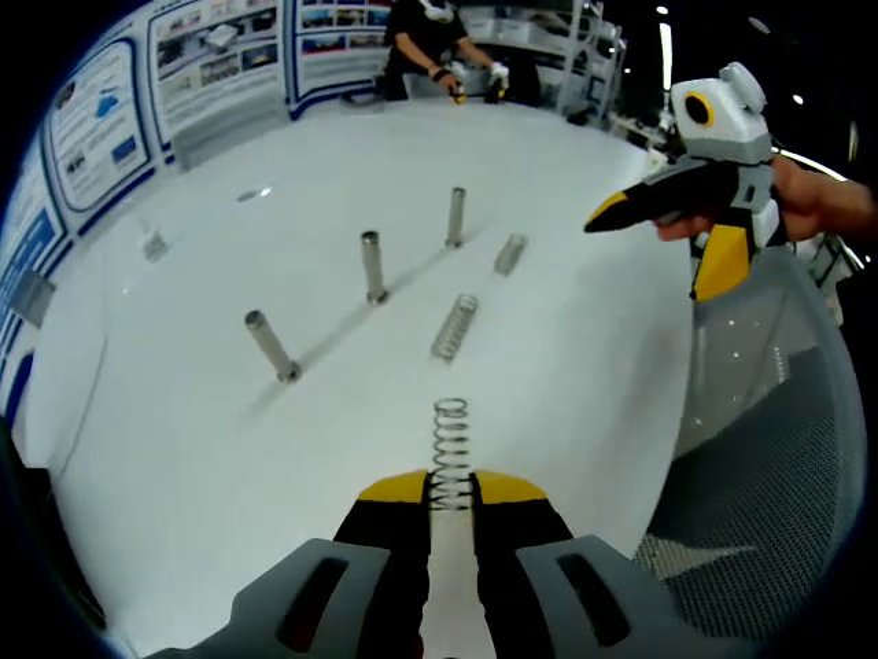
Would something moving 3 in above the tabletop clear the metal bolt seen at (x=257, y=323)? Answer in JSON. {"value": true}
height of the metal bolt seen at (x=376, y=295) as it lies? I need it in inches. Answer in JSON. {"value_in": 2.2}
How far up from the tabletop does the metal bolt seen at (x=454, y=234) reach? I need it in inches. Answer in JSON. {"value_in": 2.2}
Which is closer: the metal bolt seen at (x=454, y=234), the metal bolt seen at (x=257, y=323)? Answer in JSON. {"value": "metal bolt seen at (x=257, y=323)"}
